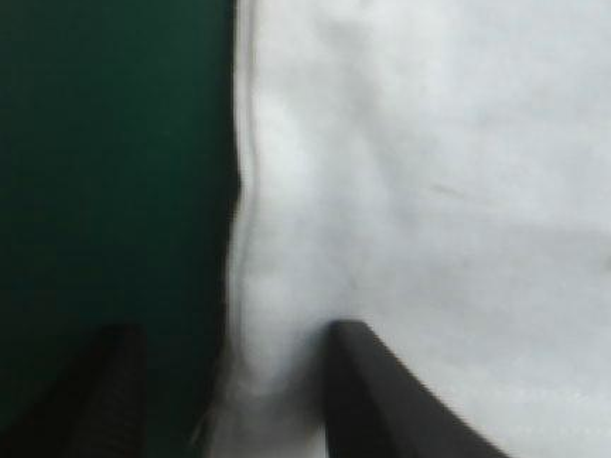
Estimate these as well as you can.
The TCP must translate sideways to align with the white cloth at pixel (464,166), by 3.5 centimeters to the right.
